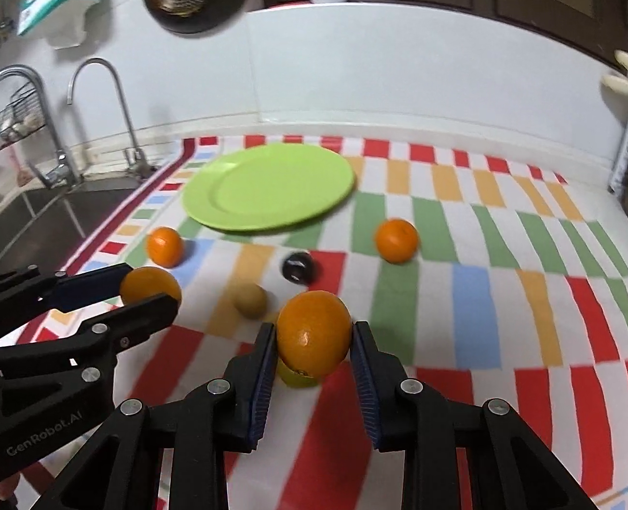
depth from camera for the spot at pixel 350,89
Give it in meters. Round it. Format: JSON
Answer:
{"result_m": 0.42}
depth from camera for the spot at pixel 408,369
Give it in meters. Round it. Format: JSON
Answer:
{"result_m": 0.19}
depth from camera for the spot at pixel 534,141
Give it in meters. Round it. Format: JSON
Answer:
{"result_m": 0.38}
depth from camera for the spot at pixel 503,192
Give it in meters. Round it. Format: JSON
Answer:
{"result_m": 0.35}
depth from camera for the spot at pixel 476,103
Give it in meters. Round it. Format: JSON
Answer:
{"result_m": 0.38}
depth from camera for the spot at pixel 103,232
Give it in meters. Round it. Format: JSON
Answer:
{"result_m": 0.34}
